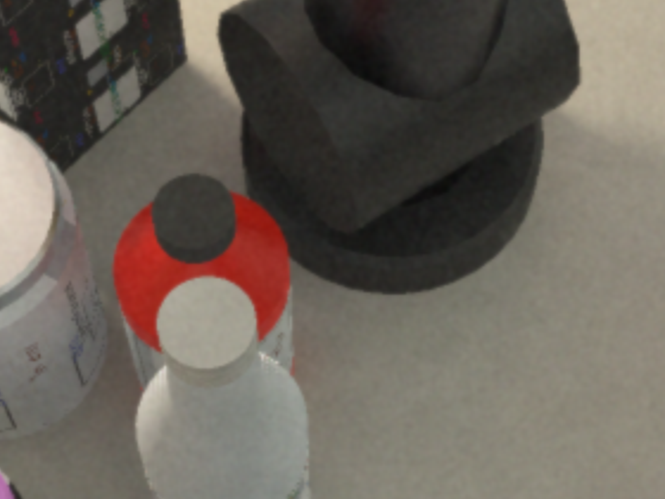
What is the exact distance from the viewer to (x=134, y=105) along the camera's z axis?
2.751 ft

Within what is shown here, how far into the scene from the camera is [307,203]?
0.77 meters

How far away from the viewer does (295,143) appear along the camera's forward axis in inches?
28.89

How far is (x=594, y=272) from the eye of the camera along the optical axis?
0.81 m

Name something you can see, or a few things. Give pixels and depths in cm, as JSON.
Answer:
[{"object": "bottle", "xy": [224, 447], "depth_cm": 59.6}]

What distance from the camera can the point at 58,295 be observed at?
0.68 meters

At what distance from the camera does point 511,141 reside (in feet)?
2.61
